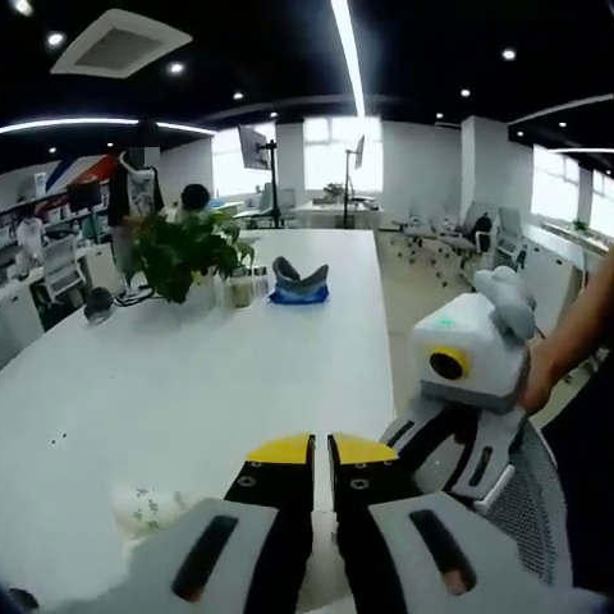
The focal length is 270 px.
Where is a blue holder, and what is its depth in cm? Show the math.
Pixel: (299, 285)
Endpoints: (275, 280), (326, 284)
Size in the image = √((326 − 275)² + (284 − 280)²) = 51 px
Physical size ≈ 15.5 cm
Depth = focal length × physical size / size in the image = 270 × 15.5 / 51 = 82.1 cm
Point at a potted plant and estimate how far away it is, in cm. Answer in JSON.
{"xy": [184, 248], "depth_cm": 66.2}
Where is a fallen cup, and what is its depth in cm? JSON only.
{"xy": [146, 508], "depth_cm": 20.0}
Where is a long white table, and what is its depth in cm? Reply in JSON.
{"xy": [159, 384], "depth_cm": 48.3}
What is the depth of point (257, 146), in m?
1.936
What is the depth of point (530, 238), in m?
2.067
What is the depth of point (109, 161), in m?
3.983
